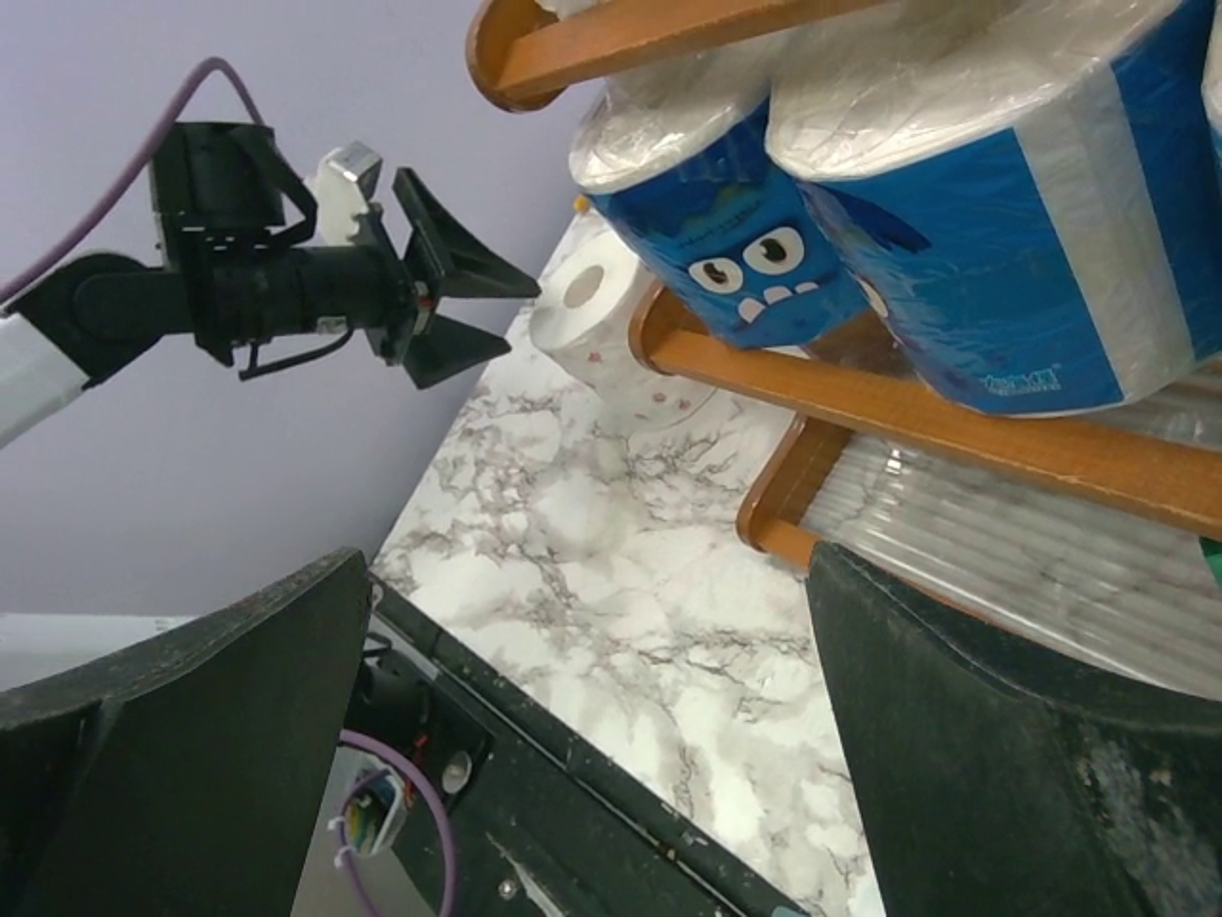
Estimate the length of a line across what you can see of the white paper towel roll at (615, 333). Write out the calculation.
Physical span ≈ 14.9 cm
Edges: (558, 270), (689, 413)
Apparent span = √((689 - 558)² + (413 - 270)²) = 194 px
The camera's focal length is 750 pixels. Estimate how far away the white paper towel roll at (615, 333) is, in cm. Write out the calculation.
Distance = focal length × physical span / apparent span = 750 × 14.9 / 194 = 57.6 cm
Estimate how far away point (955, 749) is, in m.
0.083
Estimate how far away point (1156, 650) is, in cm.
30.6
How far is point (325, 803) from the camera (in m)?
0.648
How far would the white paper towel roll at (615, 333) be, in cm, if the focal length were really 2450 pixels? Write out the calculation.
Distance = focal length × physical span / apparent span = 2450 × 14.9 / 194 = 188.2 cm
